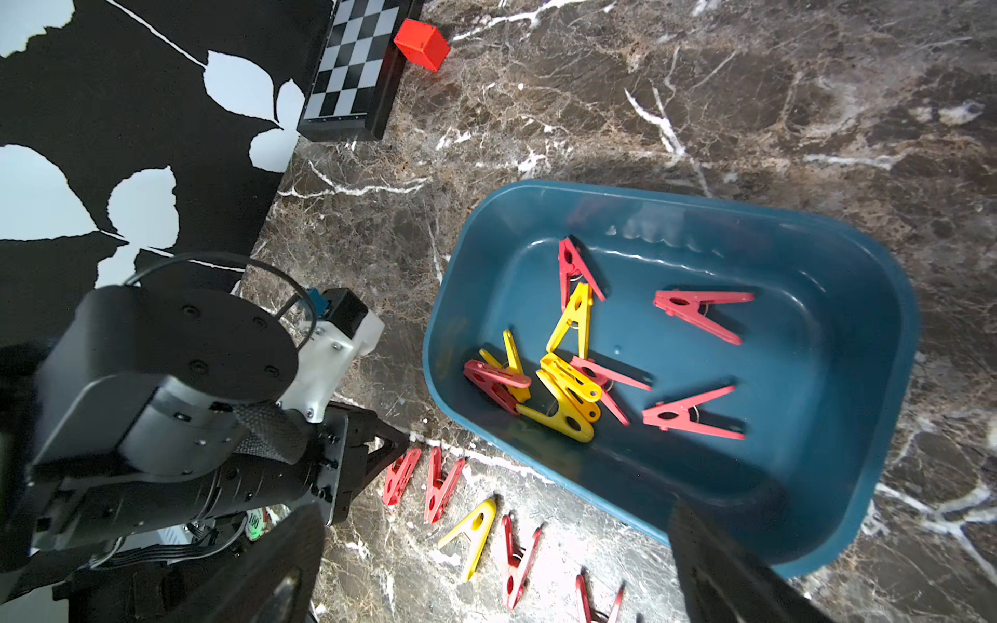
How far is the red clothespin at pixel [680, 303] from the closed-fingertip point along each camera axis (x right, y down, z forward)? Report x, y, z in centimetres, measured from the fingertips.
(12.9, -6.1, 14.7)
